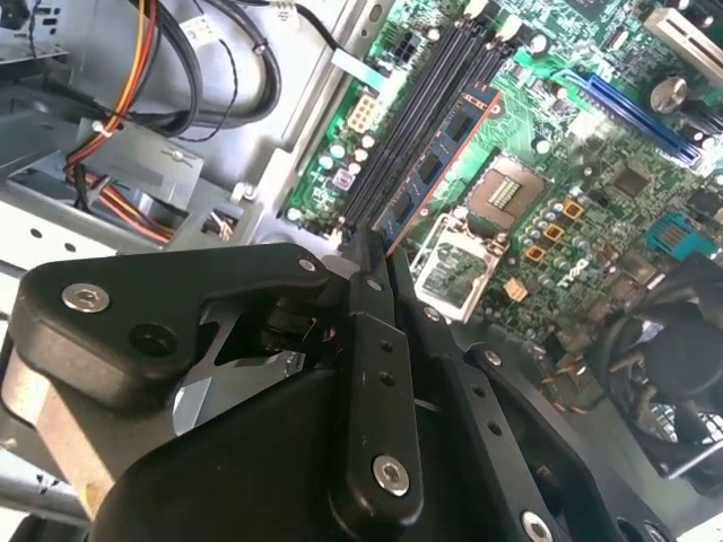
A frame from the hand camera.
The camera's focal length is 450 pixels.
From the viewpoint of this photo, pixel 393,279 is 0.135 m away.
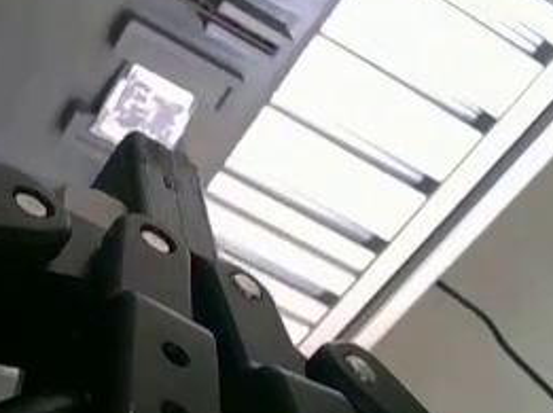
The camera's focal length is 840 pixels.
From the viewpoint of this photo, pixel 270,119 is 0.391 m away.
